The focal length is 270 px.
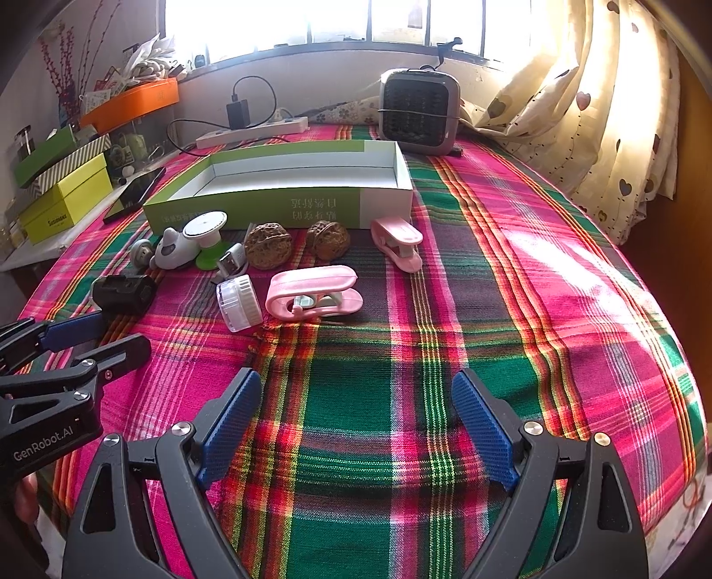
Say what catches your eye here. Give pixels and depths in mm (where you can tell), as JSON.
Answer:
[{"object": "grey heater", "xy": [418, 112], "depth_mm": 314}, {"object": "pink clip lamp", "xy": [312, 292], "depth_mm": 132}, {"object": "curtain", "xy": [601, 112]}]

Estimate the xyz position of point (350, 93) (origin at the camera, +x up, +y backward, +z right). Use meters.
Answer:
(0.489, -0.518, -0.007)

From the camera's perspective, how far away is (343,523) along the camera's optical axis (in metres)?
0.08

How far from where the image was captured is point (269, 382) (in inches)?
4.74

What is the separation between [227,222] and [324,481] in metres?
0.20

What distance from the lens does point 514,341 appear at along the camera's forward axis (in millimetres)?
132

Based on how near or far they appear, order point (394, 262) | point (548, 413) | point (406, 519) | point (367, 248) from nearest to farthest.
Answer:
point (406, 519), point (548, 413), point (394, 262), point (367, 248)

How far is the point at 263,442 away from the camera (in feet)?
0.32

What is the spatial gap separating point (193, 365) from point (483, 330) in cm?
15.8

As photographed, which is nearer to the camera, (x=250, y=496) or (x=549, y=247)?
(x=250, y=496)

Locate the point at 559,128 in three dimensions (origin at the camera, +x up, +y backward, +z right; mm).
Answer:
(461, -474, 559)

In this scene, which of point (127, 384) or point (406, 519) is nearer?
point (406, 519)

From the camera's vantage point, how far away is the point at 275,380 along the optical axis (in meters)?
0.12

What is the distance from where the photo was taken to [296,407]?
0.368 feet

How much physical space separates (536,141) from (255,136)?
0.72 metres

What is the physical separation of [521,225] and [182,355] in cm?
29.2

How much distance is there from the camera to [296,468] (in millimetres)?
91

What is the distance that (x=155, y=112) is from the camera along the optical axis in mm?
423
